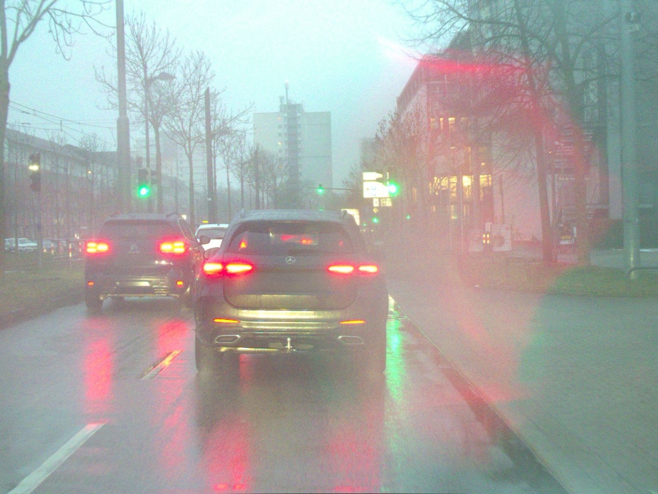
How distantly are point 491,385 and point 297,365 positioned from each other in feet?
5.90

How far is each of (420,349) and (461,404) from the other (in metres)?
0.60

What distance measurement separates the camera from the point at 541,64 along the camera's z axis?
31.1 m

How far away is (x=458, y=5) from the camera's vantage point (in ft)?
101

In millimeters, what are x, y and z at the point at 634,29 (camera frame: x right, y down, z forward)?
(6092, -4304, 28042)

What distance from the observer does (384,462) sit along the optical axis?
12.6 m

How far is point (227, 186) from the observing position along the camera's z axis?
12767mm

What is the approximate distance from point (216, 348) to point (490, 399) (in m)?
2.49

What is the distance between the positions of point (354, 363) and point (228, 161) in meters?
2.14

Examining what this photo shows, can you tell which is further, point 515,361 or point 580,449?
point 515,361

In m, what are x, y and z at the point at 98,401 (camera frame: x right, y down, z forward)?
(-1.99, 1.32, 12.15)

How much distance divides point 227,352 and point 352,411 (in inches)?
49.1

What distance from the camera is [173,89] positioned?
5085cm

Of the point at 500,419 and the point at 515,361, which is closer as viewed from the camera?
the point at 500,419

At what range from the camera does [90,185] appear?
22.9 metres

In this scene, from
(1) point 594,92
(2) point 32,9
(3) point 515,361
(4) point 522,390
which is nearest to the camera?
(4) point 522,390

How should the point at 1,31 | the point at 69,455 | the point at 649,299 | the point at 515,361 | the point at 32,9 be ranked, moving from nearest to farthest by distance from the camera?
1. the point at 69,455
2. the point at 515,361
3. the point at 649,299
4. the point at 1,31
5. the point at 32,9

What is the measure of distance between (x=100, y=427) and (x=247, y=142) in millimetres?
3459

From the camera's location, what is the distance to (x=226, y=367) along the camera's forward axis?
41.6ft

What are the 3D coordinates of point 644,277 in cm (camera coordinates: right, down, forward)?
(633, 60, 2828)

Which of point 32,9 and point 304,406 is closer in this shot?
point 304,406

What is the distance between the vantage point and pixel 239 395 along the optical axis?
12595 mm

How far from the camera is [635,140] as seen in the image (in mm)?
28193
